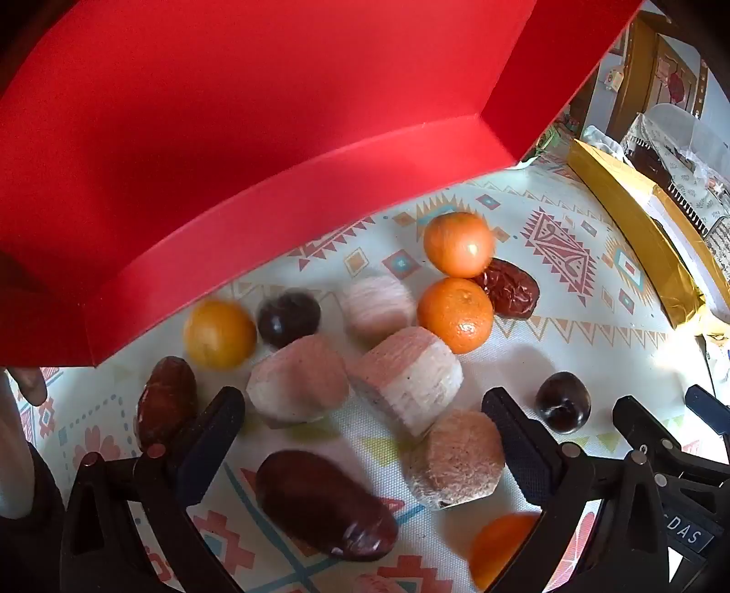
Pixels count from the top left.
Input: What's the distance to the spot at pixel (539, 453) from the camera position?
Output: 60 mm
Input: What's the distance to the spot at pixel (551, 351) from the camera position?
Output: 126 mm
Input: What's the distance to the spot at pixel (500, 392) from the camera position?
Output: 93 mm
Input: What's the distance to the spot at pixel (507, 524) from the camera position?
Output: 74 mm
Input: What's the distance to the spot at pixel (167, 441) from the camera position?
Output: 77 mm
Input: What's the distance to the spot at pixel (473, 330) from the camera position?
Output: 110 mm
